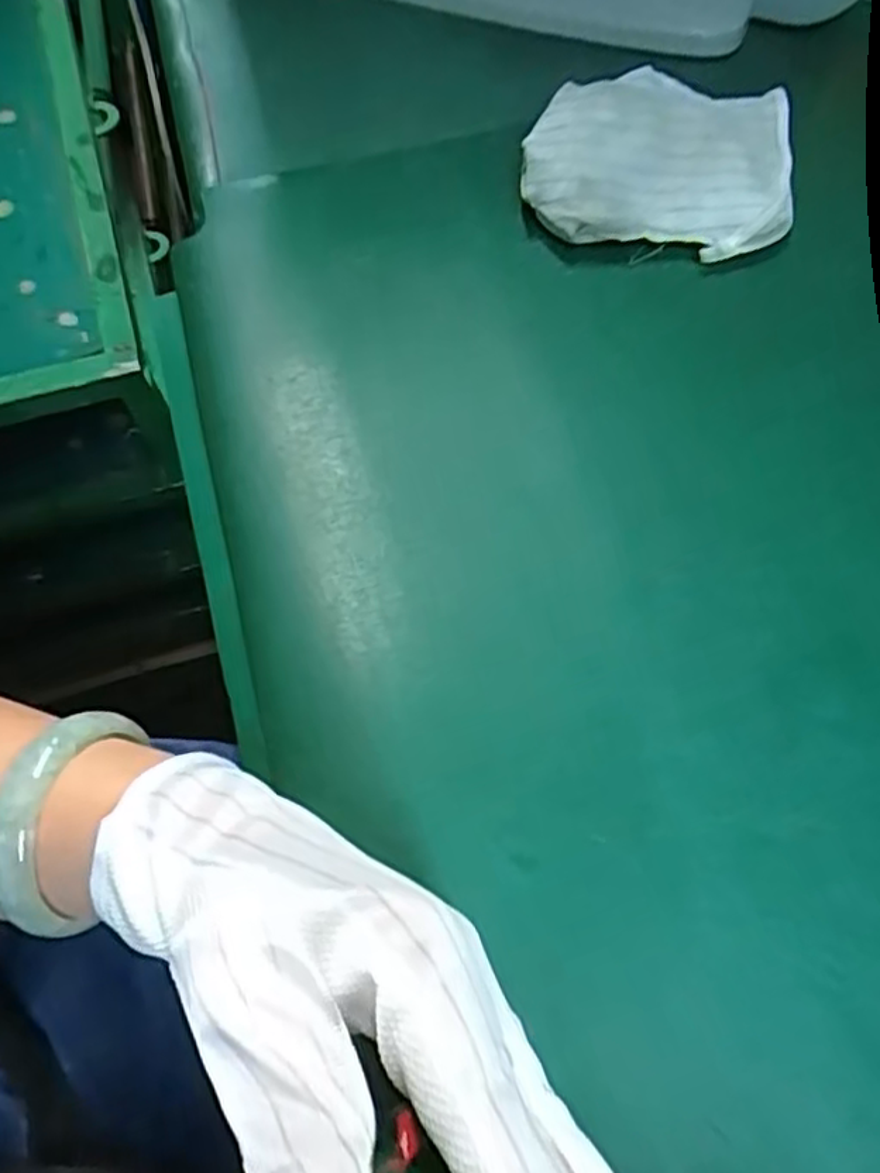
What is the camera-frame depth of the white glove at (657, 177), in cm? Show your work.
Edge pixels: (521, 164), (792, 164)
True size across the view ≈ 12.8 cm
Apparent size = 792 - 521 = 271 px
Focal length ≈ 820 px
Depth = focal length × true size / apparent size = 820 × 12.8 / 271 = 38.7 cm
